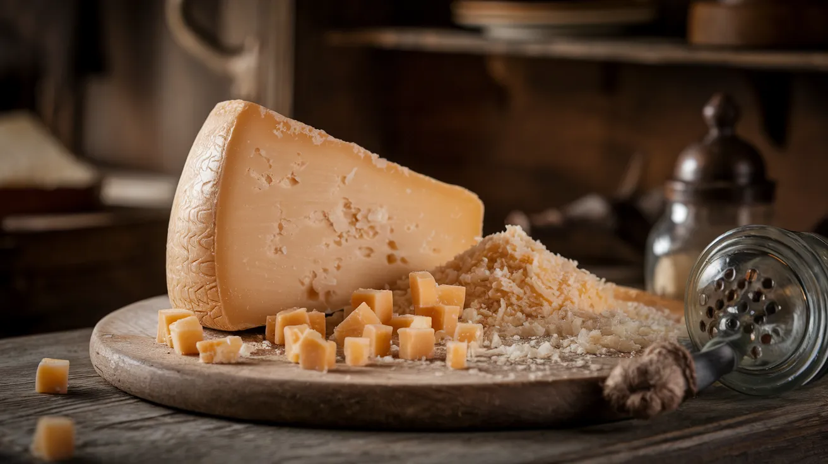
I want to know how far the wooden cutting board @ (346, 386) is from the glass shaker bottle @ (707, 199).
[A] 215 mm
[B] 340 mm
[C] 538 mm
B
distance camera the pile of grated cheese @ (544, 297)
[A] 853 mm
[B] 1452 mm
A
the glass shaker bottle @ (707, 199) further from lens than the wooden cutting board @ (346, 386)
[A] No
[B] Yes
B
